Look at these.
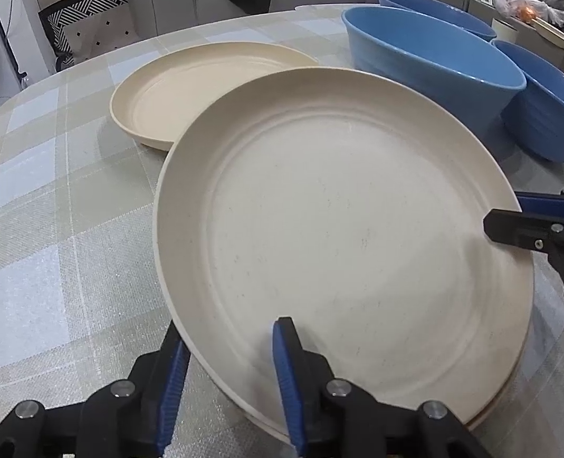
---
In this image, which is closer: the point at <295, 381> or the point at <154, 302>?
Looks like the point at <295, 381>.
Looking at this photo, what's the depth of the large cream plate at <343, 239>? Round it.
Close to 18 centimetres.
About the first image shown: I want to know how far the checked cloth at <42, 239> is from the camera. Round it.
Somewhere near 22 centimetres.
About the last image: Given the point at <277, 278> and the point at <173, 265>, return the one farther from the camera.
The point at <277, 278> is more distant.
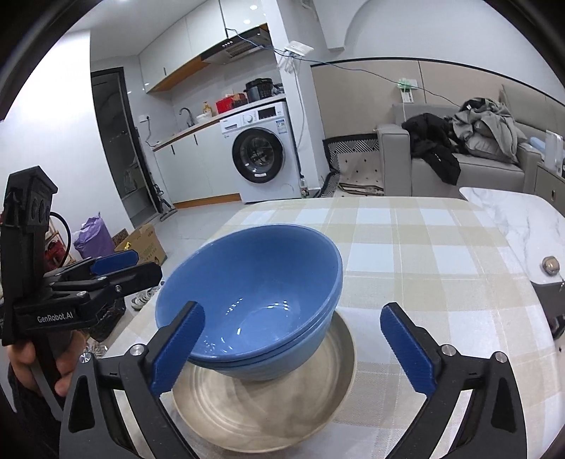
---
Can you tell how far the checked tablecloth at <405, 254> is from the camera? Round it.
It's about 35 centimetres away.
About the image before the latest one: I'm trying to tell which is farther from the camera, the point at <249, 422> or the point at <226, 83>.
The point at <226, 83> is the farther one.
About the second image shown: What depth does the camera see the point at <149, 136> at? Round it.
The point at <149, 136> sits about 226 centimetres away.
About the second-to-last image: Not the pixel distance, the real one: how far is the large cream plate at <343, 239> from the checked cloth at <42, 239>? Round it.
I'd say 24 centimetres.
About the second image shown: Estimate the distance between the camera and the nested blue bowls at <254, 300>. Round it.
Depth: 25 centimetres.
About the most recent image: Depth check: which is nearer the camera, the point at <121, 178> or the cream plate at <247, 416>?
The nearer one is the cream plate at <247, 416>.
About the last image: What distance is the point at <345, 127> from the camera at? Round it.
202 centimetres.
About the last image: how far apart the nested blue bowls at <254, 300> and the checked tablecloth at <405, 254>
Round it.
Estimated: 27 centimetres.
